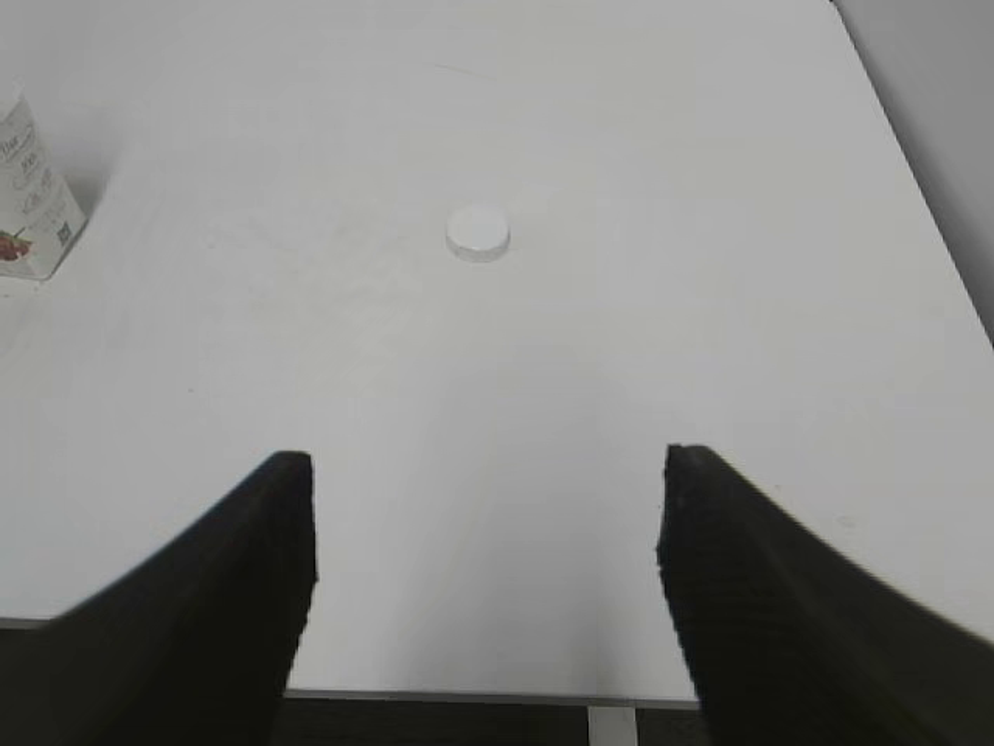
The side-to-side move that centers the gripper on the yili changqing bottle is 0.238 metres to the left.
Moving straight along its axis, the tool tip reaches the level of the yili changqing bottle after 0.312 metres.
